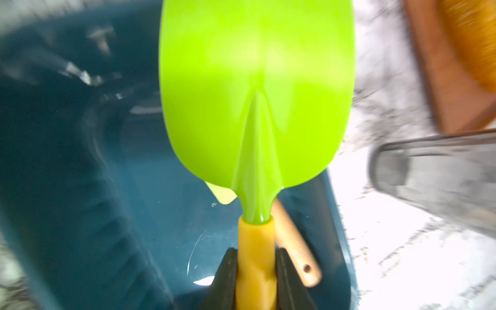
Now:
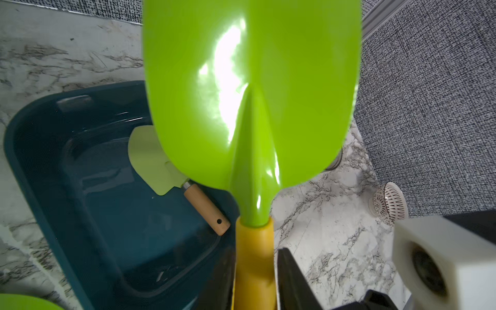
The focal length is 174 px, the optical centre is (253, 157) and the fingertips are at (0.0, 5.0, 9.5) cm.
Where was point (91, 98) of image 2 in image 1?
[112, 32]
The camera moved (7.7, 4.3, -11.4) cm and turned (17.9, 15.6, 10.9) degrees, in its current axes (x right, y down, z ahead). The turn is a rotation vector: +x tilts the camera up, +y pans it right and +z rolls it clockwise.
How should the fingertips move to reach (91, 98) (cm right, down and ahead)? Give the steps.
Match in image 1: (112, 32)
Lens distortion: small
Without the rotation = (112, 32) rotated by (-17.9, -15.6, -10.9) degrees = (23, 112)
Disparity in x = 23 − 91 = -68 px
Pixels from centre = 23 − 253 = -230 px
Depth = (focal length × move right − pixels from centre × move ahead) ÷ disparity = (174 × 7.7 − (-230) × (-11.4)) ÷ (-68) = (1339.8 − 2622) ÷ (-68) = -1282.2 ÷ (-68) = 18.9 cm
Right of the camera ≈ -17.7 cm
Down from the camera ≈ -6.0 cm
From the fingertips = (right, down, depth) − fingertips = (-17.7, -6.0, 18.9) − (0.0, 5.0, 9.5) = (-17.7, -11.0, 9.4) cm
Between the fingers? no
